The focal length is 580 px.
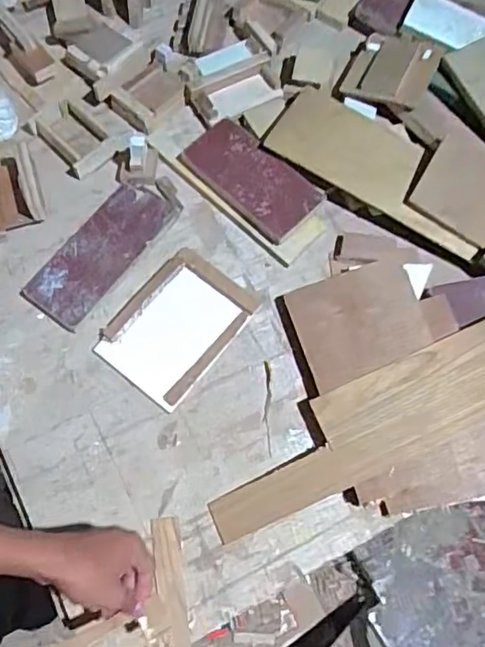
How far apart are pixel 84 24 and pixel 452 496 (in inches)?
32.67

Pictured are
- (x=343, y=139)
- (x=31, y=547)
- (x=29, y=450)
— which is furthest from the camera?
(x=343, y=139)

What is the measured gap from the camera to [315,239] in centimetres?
79.8

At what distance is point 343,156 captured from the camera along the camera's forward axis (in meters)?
0.852

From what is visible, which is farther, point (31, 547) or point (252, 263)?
point (252, 263)

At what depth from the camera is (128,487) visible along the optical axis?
679mm

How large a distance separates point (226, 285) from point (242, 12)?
0.464 m

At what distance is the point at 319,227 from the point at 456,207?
178 mm

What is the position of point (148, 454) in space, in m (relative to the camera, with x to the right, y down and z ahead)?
(-0.115, 0.159, 0.694)

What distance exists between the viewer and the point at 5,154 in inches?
32.90

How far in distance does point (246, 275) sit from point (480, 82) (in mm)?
456

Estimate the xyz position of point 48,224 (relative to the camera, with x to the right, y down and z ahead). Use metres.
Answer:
(-0.275, -0.140, 0.801)

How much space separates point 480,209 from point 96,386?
0.552m

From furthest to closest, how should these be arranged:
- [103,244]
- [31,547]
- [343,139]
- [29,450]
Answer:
[343,139] → [103,244] → [29,450] → [31,547]

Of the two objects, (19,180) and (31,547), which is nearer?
(31,547)

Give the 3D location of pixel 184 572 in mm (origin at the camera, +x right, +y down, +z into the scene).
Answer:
(-66, 282, 650)

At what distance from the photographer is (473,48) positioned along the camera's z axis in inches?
34.95

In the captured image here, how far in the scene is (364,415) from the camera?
69.1cm

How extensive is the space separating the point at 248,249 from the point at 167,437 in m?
0.277

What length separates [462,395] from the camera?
0.692m

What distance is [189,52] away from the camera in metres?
0.898

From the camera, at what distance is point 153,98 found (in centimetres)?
85.4

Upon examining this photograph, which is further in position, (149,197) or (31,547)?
(149,197)
